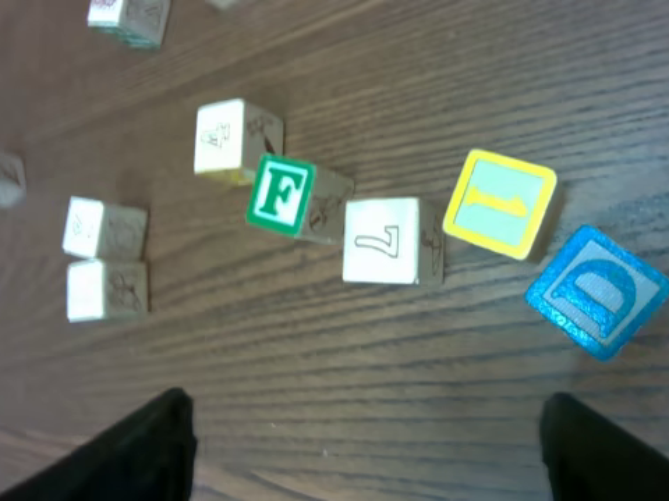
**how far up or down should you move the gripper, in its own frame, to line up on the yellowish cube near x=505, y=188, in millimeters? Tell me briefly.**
Move the gripper 29 mm up.

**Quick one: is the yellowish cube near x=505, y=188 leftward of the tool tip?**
no

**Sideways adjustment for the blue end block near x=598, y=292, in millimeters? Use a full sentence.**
I need to move sideways to line up with the blue end block near x=598, y=292, and the move is 63 mm right.

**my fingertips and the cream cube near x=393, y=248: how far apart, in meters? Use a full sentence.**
The distance separating the cream cube near x=393, y=248 from the fingertips is 0.074 m.

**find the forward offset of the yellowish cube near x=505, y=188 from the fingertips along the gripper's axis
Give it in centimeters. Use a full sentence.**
The fingertips would draw level with the yellowish cube near x=505, y=188 after a forward move of 6.6 cm.

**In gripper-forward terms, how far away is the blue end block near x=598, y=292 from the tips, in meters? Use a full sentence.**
Projected onto the approach axis, the distance from the fingertips to the blue end block near x=598, y=292 comes to 0.040 m.

